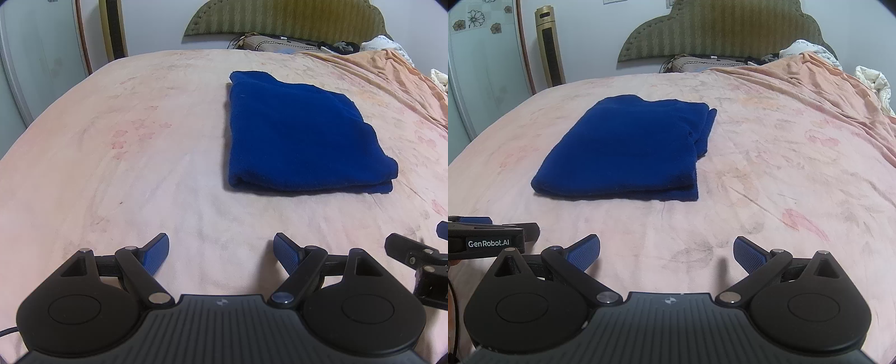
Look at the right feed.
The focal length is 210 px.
**Question:** Which one's further back, the green padded headboard seen at (722, 30) or the rumpled orange blanket seen at (811, 81)? Reply in plain English.
**Answer:** That's the green padded headboard.

**Question:** Between the spot at (618, 179) and the gold tower fan seen at (550, 48), which is nearer the lens? Reply in plain English.
**Answer:** the spot at (618, 179)

**Question:** Find the depth of the pillow seen at (693, 62). (in cm) Reply in plain English.
**Answer:** 104.9 cm or so.

**Question:** When you look at this picture and think about how far things are from the camera, which would you say is nearer, the spot at (630, 66) or the spot at (739, 239)? Reply in plain English.
**Answer:** The closer one is the spot at (739, 239).

**Question:** Is the spot at (784, 33) farther from the camera than the spot at (801, 181)?
**Answer:** Yes

**Question:** Report the depth value at the spot at (771, 80). (in cm) Reply in plain English.
**Answer:** Somewhere near 53.3 cm.

